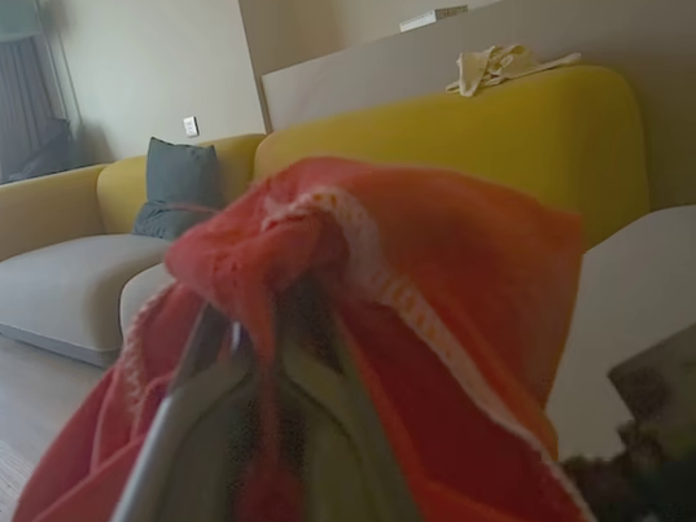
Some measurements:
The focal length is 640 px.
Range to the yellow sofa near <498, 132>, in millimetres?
1465 millimetres
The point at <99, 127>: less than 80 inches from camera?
no
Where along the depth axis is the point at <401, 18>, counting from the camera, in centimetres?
226.9 centimetres
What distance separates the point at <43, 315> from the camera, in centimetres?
209.0 centimetres
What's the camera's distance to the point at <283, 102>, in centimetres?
228.3 centimetres
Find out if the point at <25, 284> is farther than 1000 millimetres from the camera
yes
